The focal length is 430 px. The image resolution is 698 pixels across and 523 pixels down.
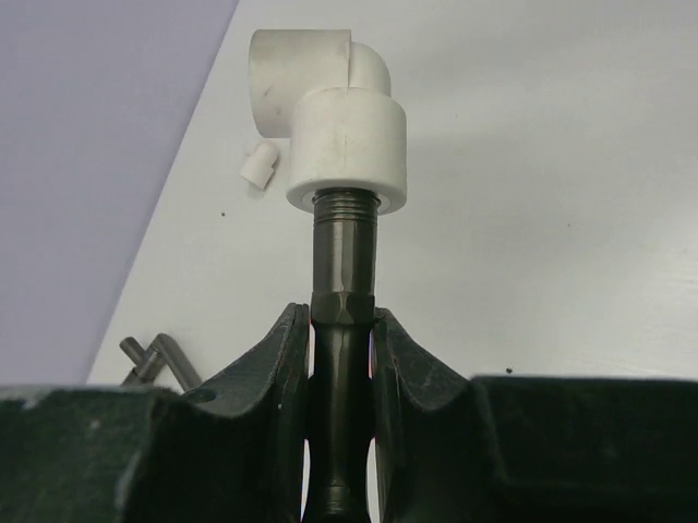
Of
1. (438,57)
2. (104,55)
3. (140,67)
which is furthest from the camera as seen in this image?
(140,67)

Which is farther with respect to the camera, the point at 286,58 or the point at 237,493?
the point at 286,58

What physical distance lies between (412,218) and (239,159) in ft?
0.989

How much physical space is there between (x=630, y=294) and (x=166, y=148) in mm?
663

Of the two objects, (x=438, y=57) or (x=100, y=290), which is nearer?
(x=438, y=57)

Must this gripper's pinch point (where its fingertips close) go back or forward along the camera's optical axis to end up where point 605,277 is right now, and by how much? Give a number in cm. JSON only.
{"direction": "forward", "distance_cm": 15.4}

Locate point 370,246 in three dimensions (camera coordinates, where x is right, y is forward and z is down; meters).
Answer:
(0.006, 0.130, -0.005)

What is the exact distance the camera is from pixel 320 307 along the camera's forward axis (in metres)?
0.126

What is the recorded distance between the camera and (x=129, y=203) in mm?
651

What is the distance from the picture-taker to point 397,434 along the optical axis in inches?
2.83

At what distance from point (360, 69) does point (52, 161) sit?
59.6 centimetres

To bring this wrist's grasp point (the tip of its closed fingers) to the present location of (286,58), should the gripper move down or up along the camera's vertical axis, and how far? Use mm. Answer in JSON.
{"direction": "up", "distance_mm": 79}

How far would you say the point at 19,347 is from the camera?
0.555 meters

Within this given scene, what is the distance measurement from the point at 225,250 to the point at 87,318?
0.837ft

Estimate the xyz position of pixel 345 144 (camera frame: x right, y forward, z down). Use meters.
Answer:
(-0.001, 0.120, -0.034)

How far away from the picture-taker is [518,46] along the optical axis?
1.333 feet

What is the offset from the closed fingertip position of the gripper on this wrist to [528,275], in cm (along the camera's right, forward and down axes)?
(14.3, 18.4, -0.9)

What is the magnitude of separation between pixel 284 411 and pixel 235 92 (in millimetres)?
670

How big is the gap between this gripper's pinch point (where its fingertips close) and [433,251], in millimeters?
249

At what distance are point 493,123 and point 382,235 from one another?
14.6 centimetres

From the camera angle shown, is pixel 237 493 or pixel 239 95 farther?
pixel 239 95

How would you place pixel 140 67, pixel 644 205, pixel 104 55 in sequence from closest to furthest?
1. pixel 644 205
2. pixel 104 55
3. pixel 140 67

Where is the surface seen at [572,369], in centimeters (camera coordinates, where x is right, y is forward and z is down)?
(15.5, 29.6, 7.4)

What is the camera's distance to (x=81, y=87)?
0.580 metres

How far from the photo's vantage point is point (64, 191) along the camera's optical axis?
57.8 centimetres

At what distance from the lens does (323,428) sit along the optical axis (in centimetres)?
11.2

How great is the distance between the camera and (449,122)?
0.420 m
